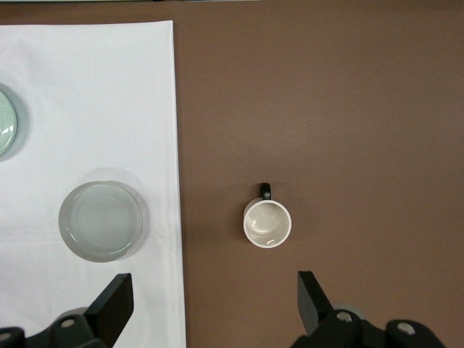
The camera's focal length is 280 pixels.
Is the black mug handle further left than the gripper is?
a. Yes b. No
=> b
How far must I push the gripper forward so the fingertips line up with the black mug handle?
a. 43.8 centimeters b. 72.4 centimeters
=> a
